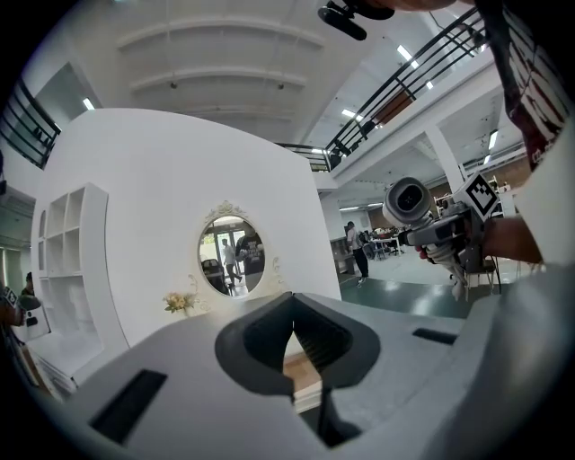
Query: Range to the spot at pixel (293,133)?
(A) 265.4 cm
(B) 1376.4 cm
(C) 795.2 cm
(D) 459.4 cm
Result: (D)
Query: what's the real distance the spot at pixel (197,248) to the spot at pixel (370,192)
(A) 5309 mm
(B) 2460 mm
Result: (A)
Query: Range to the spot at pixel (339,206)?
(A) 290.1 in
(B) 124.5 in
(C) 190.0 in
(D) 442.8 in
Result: (C)
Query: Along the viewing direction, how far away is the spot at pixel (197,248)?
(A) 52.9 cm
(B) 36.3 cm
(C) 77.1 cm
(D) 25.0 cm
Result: (C)
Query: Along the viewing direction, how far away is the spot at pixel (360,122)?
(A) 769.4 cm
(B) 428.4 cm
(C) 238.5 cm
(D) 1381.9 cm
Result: (C)
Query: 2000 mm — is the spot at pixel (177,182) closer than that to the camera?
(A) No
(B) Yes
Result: (B)
